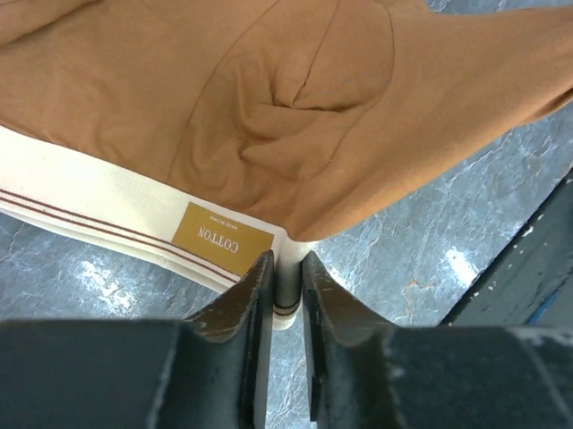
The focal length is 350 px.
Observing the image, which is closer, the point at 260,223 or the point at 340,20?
the point at 260,223

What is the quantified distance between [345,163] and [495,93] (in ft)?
0.23

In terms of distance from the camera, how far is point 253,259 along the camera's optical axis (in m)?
0.16

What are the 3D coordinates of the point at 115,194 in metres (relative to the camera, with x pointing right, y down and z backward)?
(-0.087, -0.011, -0.173)

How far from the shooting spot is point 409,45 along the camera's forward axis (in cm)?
18.3

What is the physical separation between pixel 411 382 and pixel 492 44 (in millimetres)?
176

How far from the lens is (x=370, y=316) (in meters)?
0.08

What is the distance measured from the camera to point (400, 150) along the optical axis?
15.9 centimetres

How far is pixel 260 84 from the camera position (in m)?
0.19

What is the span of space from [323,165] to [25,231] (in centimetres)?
14.6

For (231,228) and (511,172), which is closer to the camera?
(231,228)

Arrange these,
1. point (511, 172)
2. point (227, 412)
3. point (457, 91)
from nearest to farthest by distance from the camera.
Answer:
point (227, 412), point (457, 91), point (511, 172)

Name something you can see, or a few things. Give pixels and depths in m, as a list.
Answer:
- fabric [269, 98]: 0.190 m

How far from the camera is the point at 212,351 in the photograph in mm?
43

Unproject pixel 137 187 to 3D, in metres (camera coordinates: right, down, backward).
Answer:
(-0.077, -0.014, -0.176)

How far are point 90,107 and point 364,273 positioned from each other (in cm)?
18.2

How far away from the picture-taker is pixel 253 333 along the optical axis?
0.07 metres

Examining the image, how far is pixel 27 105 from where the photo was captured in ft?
0.52
